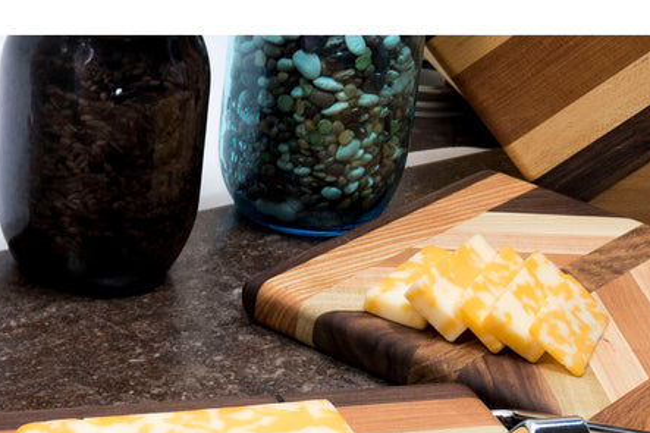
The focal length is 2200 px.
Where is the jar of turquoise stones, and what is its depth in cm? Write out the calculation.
Pixel: (317, 126)
Edges: (248, 217), (386, 34)
Size in the image = sqrt((386 - 248)^2 + (217 - 34)^2) = 229 px
True size: about 10.3 cm
Distance = focal length * true size / size in the image = 2200 * 10.3 / 229 = 99.0 cm
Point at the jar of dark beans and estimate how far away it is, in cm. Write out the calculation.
Pixel: (99, 157)
Edges: (84, 294), (115, 38)
Size in the image = sqrt((115 - 84)^2 + (294 - 38)^2) = 258 px
True size: about 10.5 cm
Distance = focal length * true size / size in the image = 2200 * 10.5 / 258 = 89.5 cm
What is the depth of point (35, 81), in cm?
88.9
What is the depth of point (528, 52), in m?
1.04
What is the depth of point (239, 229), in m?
1.04
